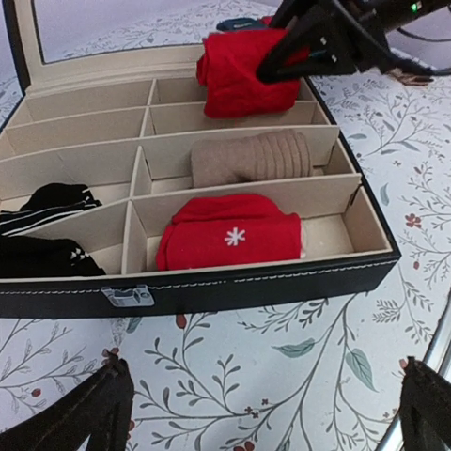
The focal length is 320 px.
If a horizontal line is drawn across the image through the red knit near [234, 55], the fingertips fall below it.
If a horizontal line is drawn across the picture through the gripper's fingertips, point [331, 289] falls above it.
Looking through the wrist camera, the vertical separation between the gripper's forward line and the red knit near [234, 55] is 0.105 m up.
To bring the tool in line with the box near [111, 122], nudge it left.
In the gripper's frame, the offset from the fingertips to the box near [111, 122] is 0.145 m to the left, 0.055 m up and 0.220 m forward.
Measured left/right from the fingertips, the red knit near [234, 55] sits 0.023 m to the left.
